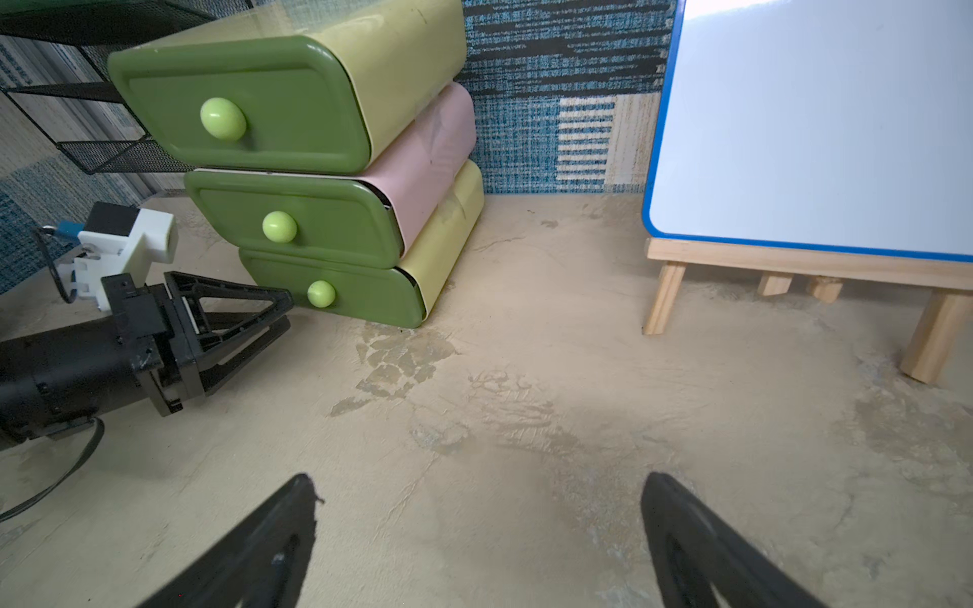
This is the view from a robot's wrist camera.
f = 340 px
State whether the top drawer near x=305, y=83 appears to the left or right of the gripper in the photo.
a. left
b. right
a
Need to move the gripper toward the round pale green knob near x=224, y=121 — which way sideways should it go?
a. right
b. left
b
